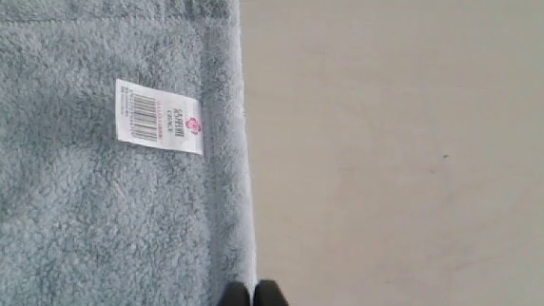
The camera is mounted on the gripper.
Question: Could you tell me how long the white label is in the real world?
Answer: 0.04 m

